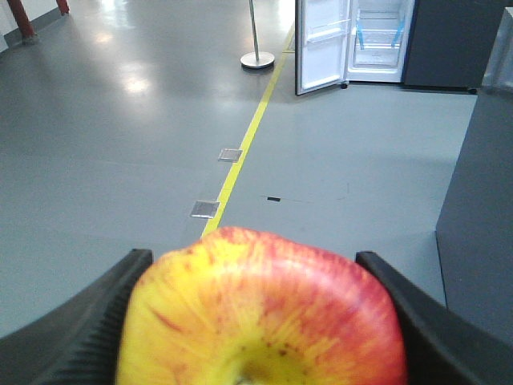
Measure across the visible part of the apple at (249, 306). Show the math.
Real size ≈ 5.9 cm
Edge pixels: (128, 306), (393, 306)
Apparent size = 393 - 128 = 265 px
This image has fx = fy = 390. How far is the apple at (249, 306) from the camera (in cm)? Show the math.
Distance from the camera = focal length × real size / apparent size = 390 × 5.9 / 265 = 8.7 cm
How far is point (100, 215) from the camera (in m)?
1.884
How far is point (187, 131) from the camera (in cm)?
242.3
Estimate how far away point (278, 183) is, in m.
1.973
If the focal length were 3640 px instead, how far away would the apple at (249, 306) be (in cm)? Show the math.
Distance from the camera = focal length × real size / apparent size = 3640 × 5.9 / 265 = 81.0 cm
